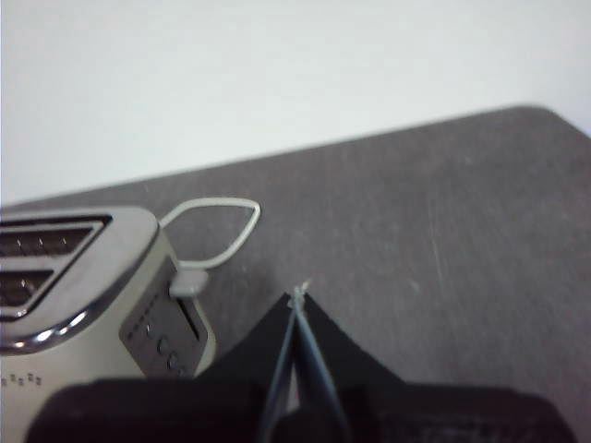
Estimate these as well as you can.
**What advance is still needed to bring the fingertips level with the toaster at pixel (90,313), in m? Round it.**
0.11 meters ahead.

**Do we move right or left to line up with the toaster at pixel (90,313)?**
Left, I think.

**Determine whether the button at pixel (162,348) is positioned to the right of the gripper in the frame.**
no

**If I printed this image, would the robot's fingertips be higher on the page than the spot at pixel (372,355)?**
Yes.

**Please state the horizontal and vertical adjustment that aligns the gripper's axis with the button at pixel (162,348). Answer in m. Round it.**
Move 0.11 meters to the left and 0.14 meters down.

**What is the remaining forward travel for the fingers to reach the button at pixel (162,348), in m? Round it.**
I'd say 0.15 meters.

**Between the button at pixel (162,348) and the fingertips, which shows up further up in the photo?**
The fingertips are further up in the photo.

